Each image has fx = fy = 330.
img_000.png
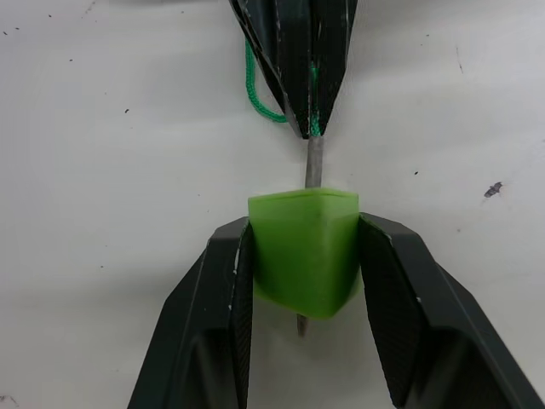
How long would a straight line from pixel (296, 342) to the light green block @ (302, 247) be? 30 mm
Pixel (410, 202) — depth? 103 mm
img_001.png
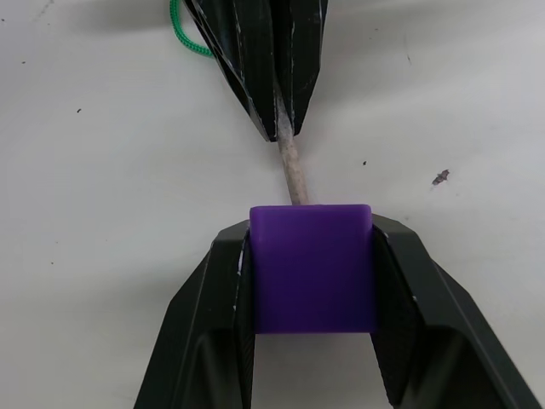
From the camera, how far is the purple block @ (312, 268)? 76 mm
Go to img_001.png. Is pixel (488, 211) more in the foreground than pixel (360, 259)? nope
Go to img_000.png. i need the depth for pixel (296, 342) 93 mm
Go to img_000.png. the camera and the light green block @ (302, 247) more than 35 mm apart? yep
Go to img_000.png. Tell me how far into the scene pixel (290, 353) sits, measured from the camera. 92 mm
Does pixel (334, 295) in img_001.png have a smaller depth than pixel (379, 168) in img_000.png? yep
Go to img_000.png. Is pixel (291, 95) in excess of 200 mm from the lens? nope
